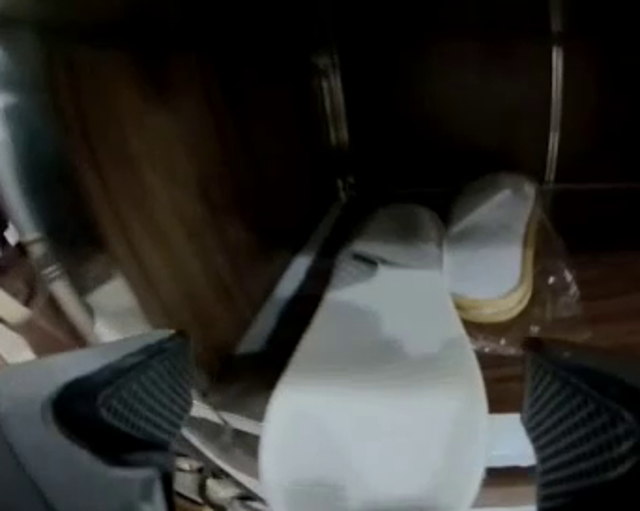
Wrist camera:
depth from camera for the point at (575, 145) about 13.8 inches
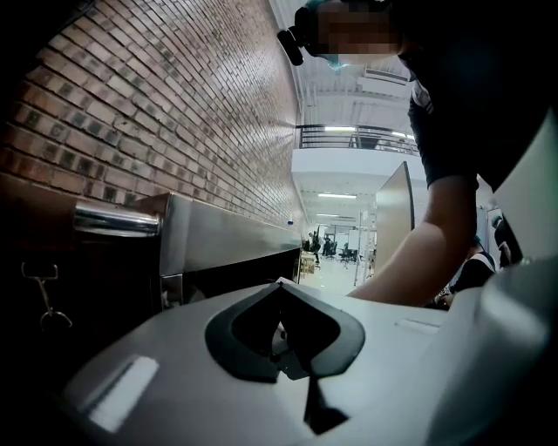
depth from camera for the point at (324, 158) about 102.0 inches
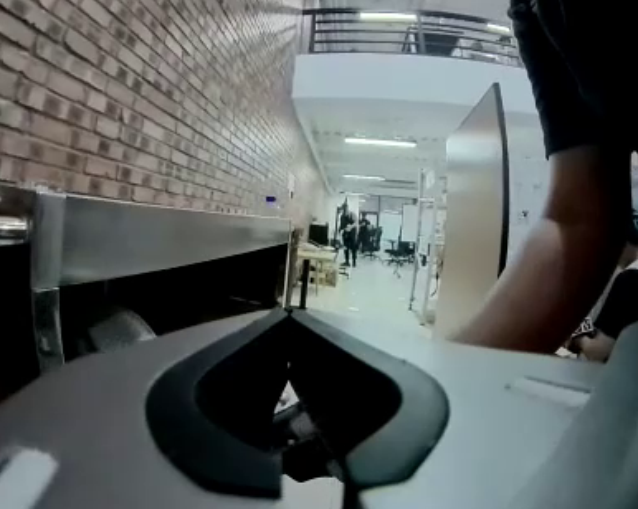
depth from camera for the point at (473, 306) about 50.2 inches
